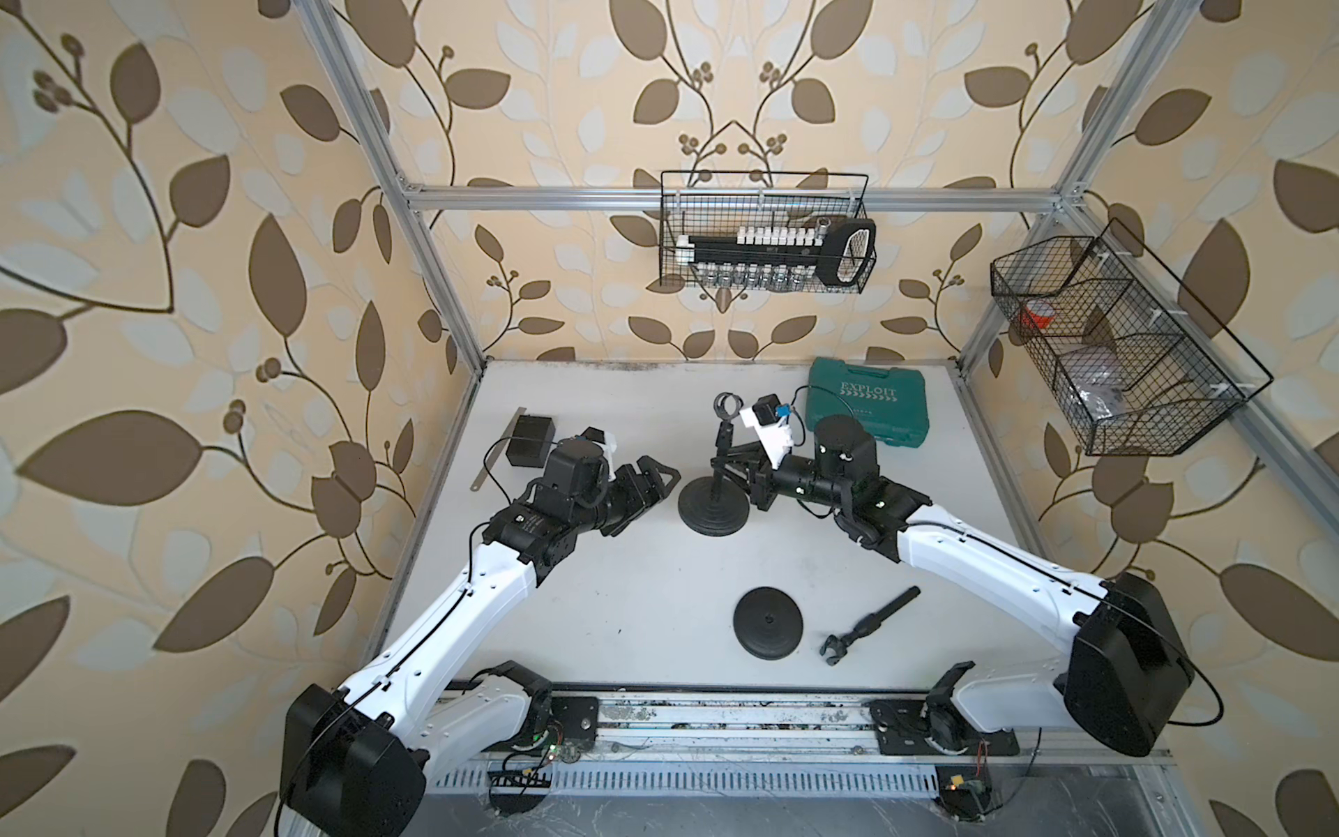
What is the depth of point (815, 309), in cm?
113.8
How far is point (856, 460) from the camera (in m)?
0.581
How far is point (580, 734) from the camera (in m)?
0.741
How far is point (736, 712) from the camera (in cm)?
76.8
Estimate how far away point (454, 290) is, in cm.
111.3
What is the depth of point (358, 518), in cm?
84.9
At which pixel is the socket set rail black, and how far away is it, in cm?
(753, 257), 86.0 cm
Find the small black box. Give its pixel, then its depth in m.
(530, 432), 1.061 m
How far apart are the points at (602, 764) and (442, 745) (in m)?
0.312
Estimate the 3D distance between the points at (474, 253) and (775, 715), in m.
0.995
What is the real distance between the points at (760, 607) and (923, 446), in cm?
48.9
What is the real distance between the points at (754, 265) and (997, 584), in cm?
59.2
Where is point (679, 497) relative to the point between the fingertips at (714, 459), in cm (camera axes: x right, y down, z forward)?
-5.2, 6.5, 5.4
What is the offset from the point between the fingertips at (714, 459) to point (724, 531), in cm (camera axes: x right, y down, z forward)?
1.5, 10.6, 0.7
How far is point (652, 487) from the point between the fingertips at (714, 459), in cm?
11.0
